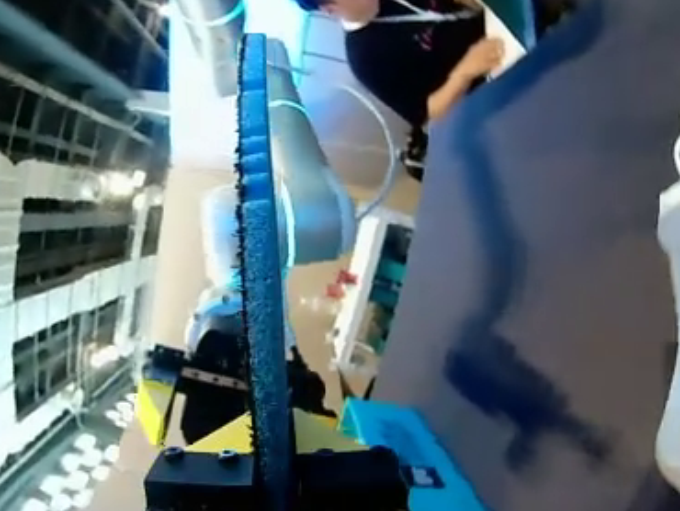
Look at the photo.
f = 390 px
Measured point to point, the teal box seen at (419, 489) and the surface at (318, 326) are two hundred fifteen centimetres apart.
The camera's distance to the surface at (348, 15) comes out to one hundred six centimetres.
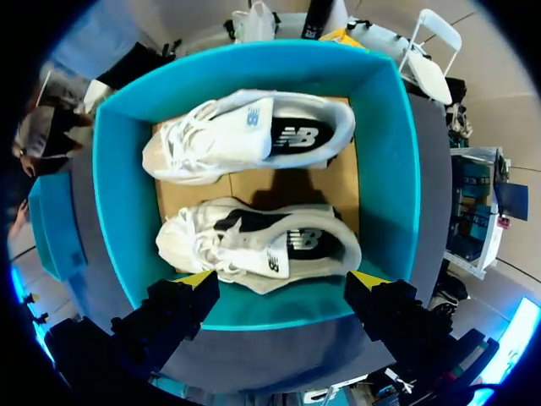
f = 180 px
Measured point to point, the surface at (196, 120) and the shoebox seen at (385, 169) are twenty-four centimetres apart.
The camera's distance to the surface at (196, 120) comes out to sixteen centimetres.
